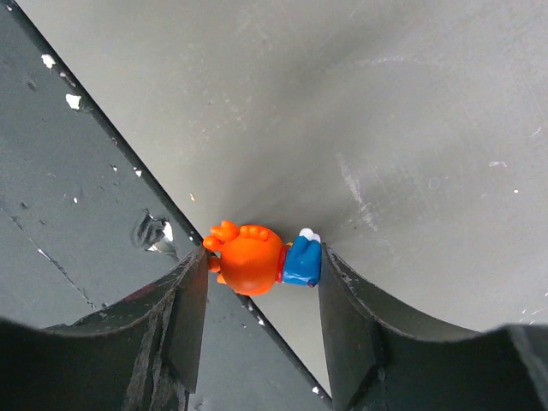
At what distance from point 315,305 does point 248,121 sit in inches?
3.74

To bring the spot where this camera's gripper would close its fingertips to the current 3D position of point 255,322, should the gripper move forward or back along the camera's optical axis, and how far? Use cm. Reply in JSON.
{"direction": "forward", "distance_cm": 2.2}

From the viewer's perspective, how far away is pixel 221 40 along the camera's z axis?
0.131 meters

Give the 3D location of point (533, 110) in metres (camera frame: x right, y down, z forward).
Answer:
(0.108, -0.041, 0.137)

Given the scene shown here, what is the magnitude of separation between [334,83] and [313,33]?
2.0 centimetres

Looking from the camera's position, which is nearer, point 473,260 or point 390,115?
point 390,115

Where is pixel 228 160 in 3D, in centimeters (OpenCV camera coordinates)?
(-2.0, -2.1, 14.6)

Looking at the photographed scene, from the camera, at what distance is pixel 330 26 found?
0.423ft

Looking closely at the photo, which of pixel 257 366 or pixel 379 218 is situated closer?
pixel 379 218

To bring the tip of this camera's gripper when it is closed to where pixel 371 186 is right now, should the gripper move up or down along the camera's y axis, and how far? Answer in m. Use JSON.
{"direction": "up", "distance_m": 0.030}

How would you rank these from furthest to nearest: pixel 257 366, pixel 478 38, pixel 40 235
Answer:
1. pixel 257 366
2. pixel 40 235
3. pixel 478 38

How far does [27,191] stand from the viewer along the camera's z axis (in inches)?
5.87

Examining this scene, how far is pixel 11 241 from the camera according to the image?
0.513ft

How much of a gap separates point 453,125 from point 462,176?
23 millimetres

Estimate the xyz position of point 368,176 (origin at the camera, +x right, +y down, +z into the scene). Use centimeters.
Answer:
(4.2, -1.4, 14.8)

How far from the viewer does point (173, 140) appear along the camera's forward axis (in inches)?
5.67

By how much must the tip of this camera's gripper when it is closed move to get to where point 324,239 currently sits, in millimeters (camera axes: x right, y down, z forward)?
(28, -6, 8)

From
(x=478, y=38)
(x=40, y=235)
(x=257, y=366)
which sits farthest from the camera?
(x=257, y=366)

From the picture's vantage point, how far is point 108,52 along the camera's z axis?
13.3cm

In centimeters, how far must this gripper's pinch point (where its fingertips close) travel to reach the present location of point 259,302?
3.4

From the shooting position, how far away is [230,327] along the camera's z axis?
6.75 inches

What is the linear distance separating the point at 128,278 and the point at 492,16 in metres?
0.192

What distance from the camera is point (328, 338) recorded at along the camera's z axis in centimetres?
11.4

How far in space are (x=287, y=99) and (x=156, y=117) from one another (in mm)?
56

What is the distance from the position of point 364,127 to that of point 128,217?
0.112 meters

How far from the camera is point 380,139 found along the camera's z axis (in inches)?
5.60

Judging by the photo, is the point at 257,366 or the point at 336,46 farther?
the point at 257,366
